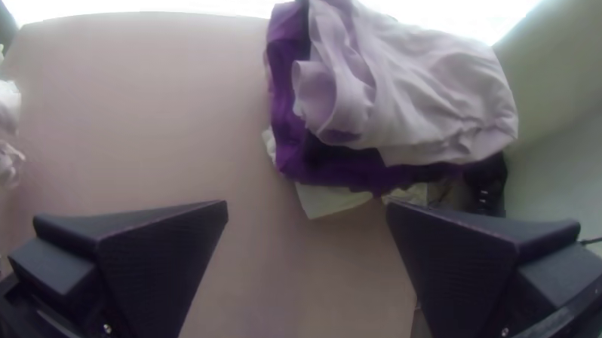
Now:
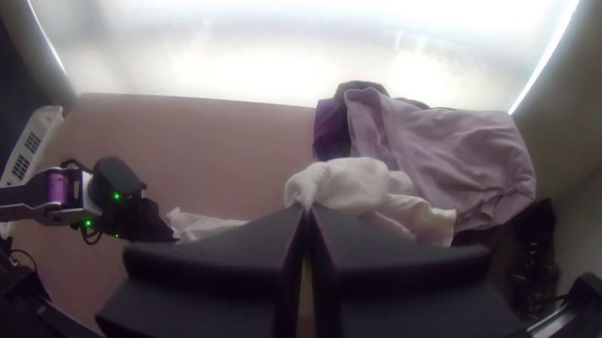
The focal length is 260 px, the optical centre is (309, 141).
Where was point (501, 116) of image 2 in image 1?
[481, 45]
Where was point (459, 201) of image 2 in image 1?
[436, 126]
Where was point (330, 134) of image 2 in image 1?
[286, 38]
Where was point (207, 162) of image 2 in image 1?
[144, 79]
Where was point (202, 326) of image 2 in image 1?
on the gripper
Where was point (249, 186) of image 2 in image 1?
[189, 103]
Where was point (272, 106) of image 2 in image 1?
[221, 16]
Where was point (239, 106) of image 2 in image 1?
[184, 17]
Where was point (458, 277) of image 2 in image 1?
on the gripper
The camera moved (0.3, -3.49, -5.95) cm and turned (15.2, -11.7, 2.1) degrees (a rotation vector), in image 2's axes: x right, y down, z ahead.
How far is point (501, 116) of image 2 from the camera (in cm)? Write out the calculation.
In image 1: (481, 45)
Lens distortion: too large to triangulate
Estimated depth ≈ 33.3 cm
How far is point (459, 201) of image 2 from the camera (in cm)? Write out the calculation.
In image 1: (436, 126)
Lens distortion: too large to triangulate
Estimated depth ≈ 29.8 cm
